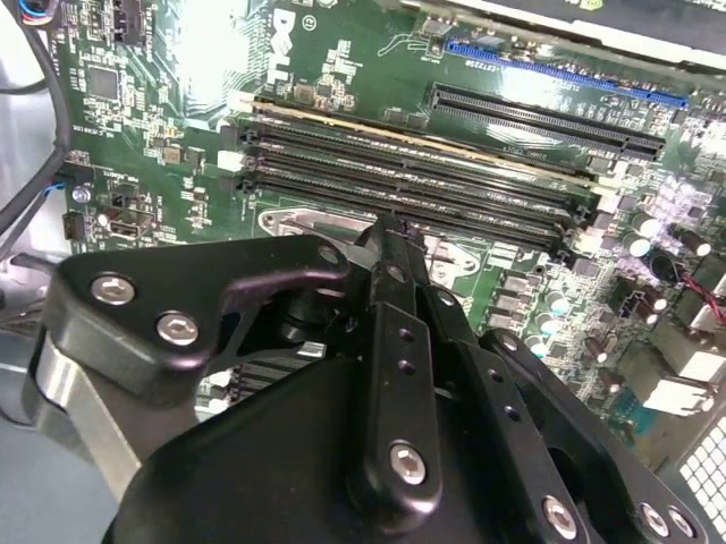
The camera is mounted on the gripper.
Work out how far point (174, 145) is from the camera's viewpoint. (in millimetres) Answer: 192 mm
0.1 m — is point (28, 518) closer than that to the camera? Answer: no
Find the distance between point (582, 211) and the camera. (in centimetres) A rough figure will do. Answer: 18 cm
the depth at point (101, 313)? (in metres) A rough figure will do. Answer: 0.06 m
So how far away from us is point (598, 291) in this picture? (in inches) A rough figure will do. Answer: 8 in
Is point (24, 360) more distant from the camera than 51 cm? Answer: no
